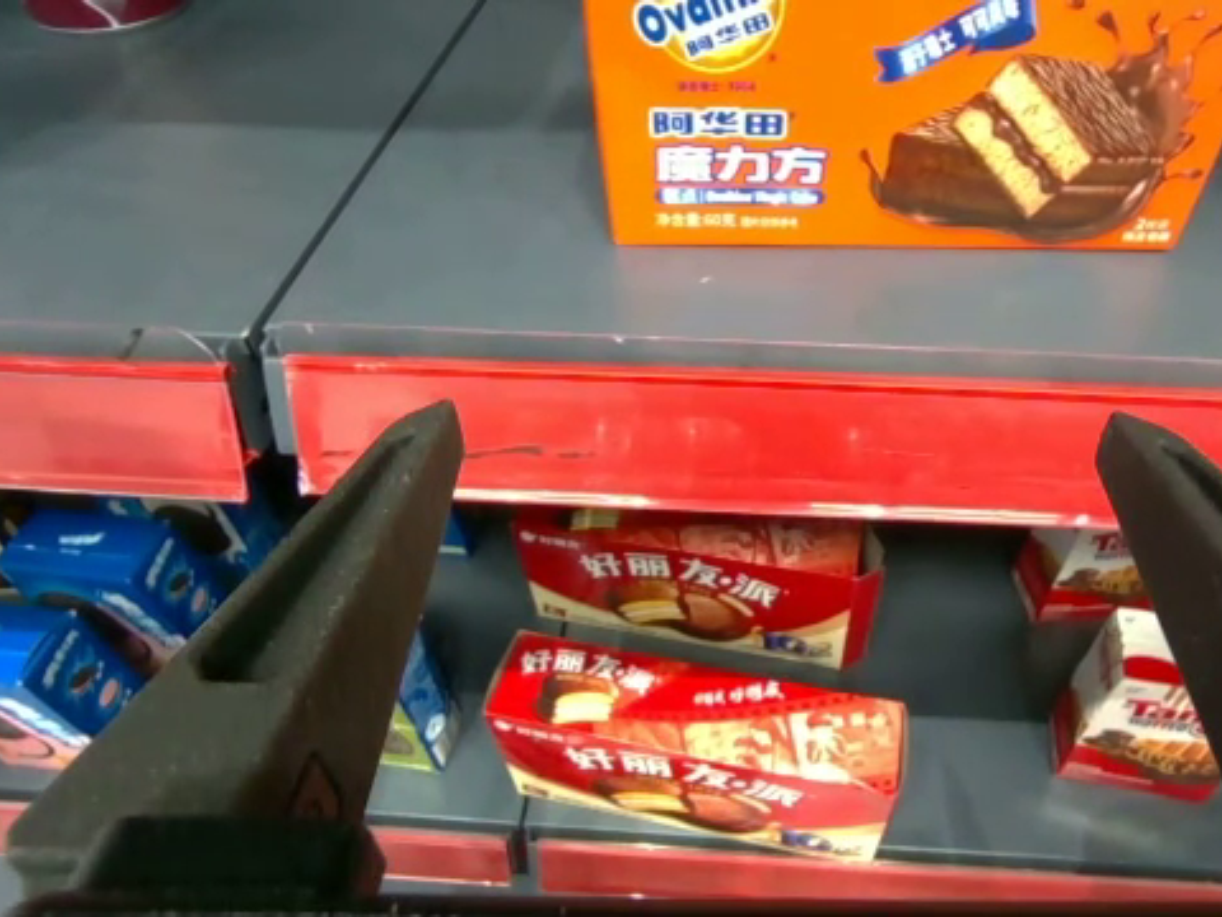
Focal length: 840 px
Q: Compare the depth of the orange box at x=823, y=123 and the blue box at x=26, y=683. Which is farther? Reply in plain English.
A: Of the orange box at x=823, y=123 and the blue box at x=26, y=683, the camera is farther from the blue box.
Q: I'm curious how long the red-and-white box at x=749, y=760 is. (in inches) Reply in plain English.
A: At full length, the red-and-white box at x=749, y=760 measures close to 9.5 inches.
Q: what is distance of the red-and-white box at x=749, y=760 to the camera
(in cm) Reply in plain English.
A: From the viewpoint of this photo, the red-and-white box at x=749, y=760 is 47.5 centimetres away.
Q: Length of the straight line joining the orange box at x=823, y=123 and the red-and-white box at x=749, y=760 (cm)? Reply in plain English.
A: The distance of the orange box at x=823, y=123 from the red-and-white box at x=749, y=760 is about 35.9 centimetres.
